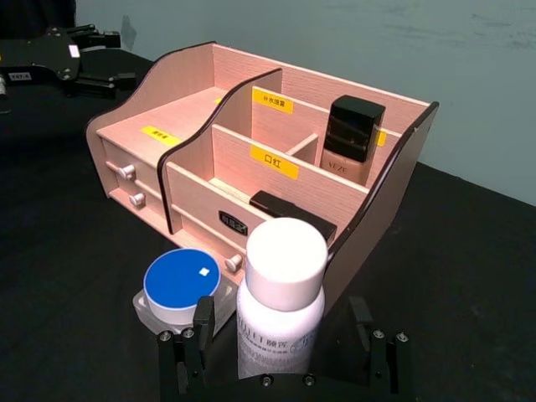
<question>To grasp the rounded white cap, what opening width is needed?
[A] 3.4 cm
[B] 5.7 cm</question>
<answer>[A] 3.4 cm</answer>
